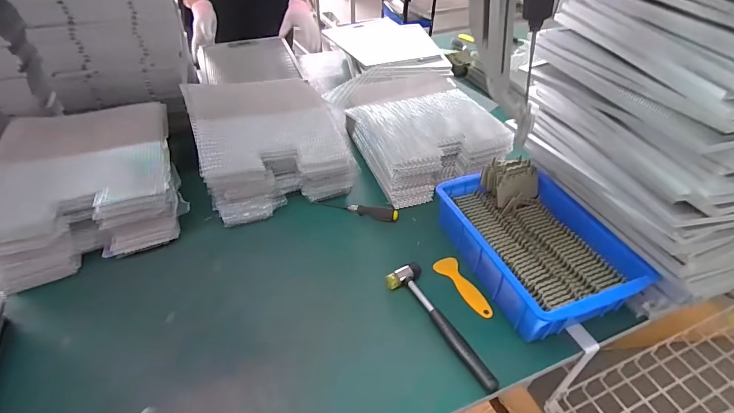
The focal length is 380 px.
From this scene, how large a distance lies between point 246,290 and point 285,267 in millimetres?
76

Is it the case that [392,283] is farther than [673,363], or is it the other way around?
[673,363]

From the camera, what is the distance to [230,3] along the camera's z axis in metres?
1.188

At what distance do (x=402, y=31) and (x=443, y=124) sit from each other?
60.6cm

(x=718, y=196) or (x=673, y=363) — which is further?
(x=673, y=363)

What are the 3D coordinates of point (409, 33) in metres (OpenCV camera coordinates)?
(0.137, -0.554, 1.208)

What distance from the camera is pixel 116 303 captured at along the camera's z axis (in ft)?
2.008

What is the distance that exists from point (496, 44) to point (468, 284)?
36.4 cm

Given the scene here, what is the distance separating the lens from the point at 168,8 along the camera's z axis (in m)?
0.783

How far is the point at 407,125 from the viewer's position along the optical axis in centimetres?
76.9

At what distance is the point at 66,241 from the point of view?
23.52 inches

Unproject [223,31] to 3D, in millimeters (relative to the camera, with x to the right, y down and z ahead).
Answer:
(-450, -549, 1181)

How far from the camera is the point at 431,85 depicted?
3.009 feet

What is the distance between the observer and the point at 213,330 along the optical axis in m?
0.616

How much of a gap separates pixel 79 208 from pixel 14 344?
204mm

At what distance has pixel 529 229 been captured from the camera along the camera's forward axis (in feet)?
2.081

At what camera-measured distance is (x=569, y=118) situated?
0.582 m

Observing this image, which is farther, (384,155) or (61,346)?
(384,155)

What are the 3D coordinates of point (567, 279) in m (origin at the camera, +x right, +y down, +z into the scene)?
(0.297, 0.108, 0.558)

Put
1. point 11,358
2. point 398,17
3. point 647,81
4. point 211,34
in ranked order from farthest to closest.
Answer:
point 398,17
point 211,34
point 11,358
point 647,81

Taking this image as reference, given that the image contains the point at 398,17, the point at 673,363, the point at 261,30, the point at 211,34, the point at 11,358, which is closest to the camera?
the point at 11,358

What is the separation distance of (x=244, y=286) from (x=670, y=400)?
772 millimetres

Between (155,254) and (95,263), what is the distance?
0.094 m
